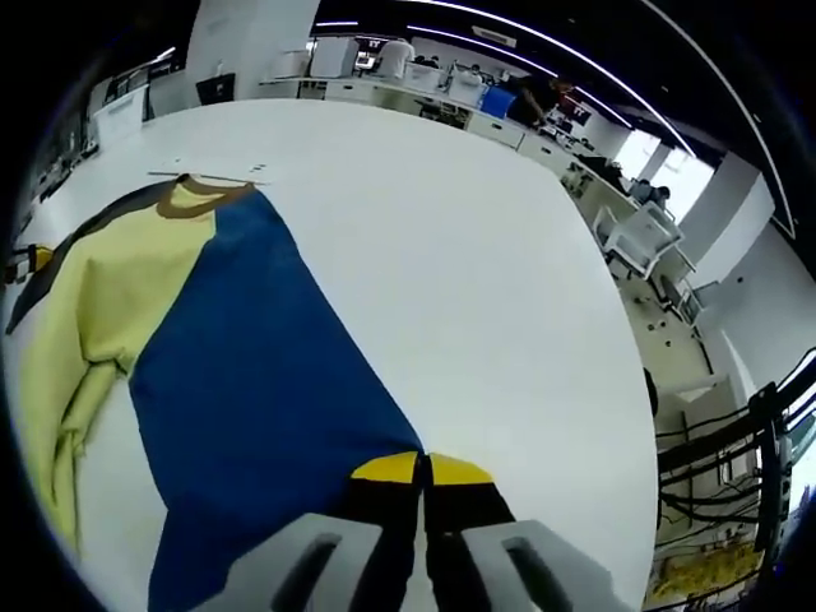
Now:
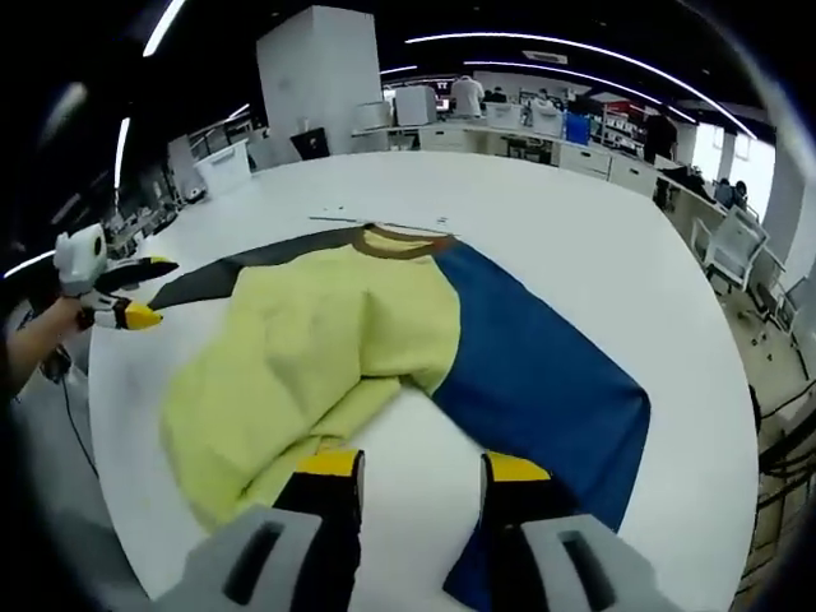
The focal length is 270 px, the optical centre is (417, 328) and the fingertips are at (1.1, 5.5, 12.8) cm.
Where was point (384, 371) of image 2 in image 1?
[99, 355]
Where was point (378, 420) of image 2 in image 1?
[100, 411]
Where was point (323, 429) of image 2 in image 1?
[71, 422]
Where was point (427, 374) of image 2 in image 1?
[122, 358]
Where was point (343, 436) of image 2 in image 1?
[83, 430]
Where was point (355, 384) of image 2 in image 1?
[86, 370]
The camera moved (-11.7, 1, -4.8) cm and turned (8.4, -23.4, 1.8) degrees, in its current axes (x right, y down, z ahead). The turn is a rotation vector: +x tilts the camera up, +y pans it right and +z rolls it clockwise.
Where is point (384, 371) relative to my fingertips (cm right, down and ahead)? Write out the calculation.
Match in image 1: (99, 355)
Lens distortion: too large to triangulate
Depth ≈ 18.6 cm
Right of the camera = (x − centre x) × depth / focal length = (384 − 417) × 18.6 / 270 = -2.3 cm
Down from the camera = (y − centre y) × depth / focal length = (371 − 328) × 18.6 / 270 = 3.0 cm
From the fingertips = (right, down, depth) − fingertips = (-2.3, 3.0, 18.6) − (1.1, 5.5, 12.8) = (-3.4, -2.5, 5.8) cm
Would closing now pinch that exact spot? no
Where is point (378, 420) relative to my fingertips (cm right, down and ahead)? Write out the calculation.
Match in image 1: (100, 411)
Lens distortion: too large to triangulate
Depth ≈ 17.5 cm
Right of the camera ≈ -2.7 cm
Down from the camera ≈ 6.3 cm
From the fingertips = (right, down, depth) − fingertips = (-2.7, 6.3, 17.5) − (1.1, 5.5, 12.8) = (-3.8, 0.8, 4.7) cm
Would closing now pinch that exact spot? no
